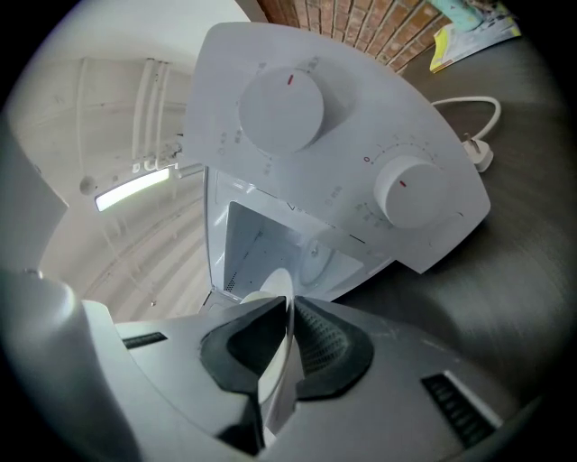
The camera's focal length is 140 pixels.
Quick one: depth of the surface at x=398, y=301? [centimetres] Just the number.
12.5
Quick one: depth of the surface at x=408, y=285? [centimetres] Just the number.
12.3
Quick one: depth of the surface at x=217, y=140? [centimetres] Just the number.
7.0
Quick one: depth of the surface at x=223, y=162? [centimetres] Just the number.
8.3
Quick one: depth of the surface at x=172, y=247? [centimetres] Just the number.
323.0
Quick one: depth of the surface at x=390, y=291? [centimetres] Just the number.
14.3
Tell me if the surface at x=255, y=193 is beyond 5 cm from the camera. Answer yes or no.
Yes.
